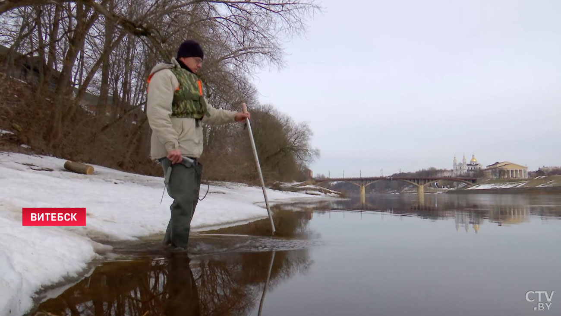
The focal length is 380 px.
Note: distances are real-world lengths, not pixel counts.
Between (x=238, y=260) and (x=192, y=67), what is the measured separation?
79.2 inches

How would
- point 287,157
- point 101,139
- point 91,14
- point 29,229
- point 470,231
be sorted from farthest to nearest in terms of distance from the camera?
point 287,157, point 101,139, point 91,14, point 470,231, point 29,229

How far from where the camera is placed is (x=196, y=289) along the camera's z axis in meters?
2.48

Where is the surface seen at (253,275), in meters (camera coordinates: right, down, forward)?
(-0.21, 0.91, 2.91)

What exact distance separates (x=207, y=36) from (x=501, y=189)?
61861 millimetres

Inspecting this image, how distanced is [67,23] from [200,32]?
6895 mm

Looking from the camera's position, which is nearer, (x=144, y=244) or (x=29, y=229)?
(x=29, y=229)

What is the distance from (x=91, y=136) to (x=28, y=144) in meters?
2.44

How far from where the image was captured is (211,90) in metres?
15.1

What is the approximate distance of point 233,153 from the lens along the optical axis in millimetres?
24594

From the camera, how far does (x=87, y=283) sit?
2.57 metres

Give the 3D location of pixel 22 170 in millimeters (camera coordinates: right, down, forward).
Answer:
(-6395, 321, 9289)

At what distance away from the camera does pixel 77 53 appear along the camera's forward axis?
15.1 metres

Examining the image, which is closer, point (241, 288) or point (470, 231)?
point (241, 288)

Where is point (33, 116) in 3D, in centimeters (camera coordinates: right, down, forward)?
(-968, -163, 1473)

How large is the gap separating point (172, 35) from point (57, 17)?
18.8ft

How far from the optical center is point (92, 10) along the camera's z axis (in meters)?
14.3

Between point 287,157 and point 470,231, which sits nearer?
point 470,231

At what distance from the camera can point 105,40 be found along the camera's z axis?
14.3 m

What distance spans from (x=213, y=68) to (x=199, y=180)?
11.7 metres

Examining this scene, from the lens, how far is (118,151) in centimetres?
1778

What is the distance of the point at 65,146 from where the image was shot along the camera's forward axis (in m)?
15.5

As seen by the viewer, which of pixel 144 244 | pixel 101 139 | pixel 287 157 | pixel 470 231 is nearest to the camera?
pixel 144 244
